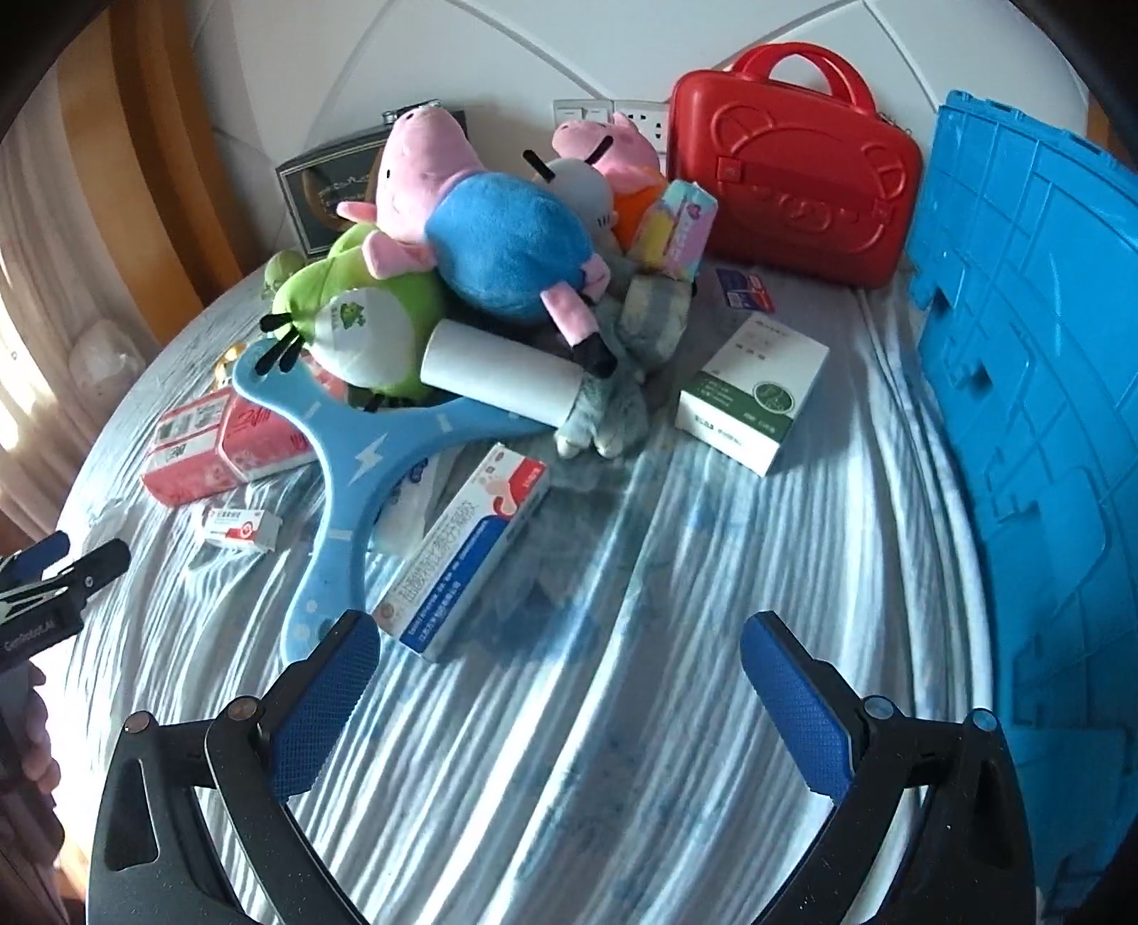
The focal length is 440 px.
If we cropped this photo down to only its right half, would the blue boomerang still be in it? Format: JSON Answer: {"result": "no"}
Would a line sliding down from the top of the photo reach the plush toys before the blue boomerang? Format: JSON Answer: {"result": "yes"}
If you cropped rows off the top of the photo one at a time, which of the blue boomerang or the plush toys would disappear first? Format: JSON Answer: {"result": "the plush toys"}
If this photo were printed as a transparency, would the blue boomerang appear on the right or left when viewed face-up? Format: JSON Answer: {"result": "left"}
